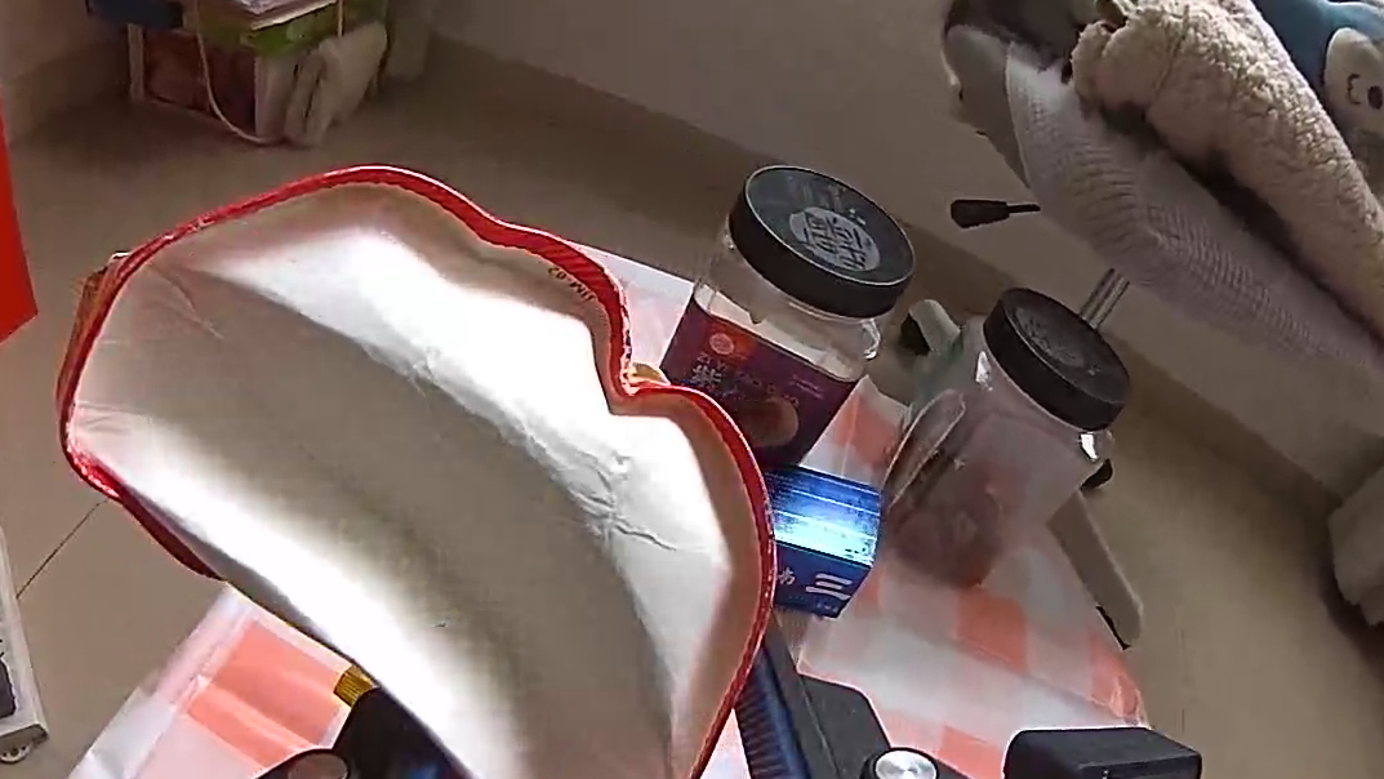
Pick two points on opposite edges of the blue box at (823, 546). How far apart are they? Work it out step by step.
Real size ≈ 7.5 cm
Opposite edges: (823, 473), (823, 615)
Size in pixels = 615 − 473 = 142 px
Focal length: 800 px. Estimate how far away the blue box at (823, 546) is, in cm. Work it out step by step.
Depth = focal length × real size / size in pixels = 800 × 7.5 / 142 = 42.3 cm
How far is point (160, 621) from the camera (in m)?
0.562
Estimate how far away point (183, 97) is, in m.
1.039
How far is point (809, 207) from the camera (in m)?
0.367
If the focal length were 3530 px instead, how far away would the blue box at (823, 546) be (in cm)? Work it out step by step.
Depth = focal length × real size / size in pixels = 3530 × 7.5 / 142 = 186.4 cm
